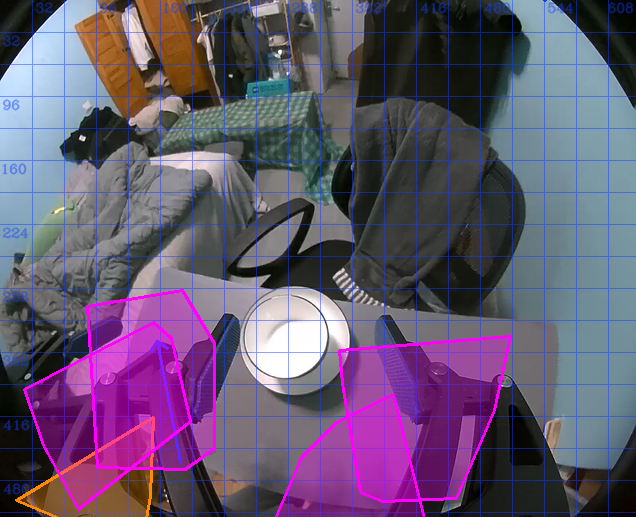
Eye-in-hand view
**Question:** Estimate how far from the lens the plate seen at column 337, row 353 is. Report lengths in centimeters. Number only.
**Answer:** 33.9

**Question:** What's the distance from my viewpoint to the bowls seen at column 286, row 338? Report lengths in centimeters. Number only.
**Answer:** 30.5

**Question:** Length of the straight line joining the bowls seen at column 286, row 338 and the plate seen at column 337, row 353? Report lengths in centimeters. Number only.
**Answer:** 8.8

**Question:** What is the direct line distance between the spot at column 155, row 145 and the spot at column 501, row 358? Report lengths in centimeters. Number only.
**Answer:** 219.2

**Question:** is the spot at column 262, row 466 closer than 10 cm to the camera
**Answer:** No

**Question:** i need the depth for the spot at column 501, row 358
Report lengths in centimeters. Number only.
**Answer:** 32.3

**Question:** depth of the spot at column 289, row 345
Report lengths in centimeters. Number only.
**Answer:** 29.8

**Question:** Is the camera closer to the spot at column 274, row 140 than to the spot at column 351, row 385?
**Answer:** No

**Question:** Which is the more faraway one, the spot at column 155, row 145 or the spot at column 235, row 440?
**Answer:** spot at column 155, row 145

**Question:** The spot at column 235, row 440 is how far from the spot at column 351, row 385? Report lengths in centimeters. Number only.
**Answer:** 22.9

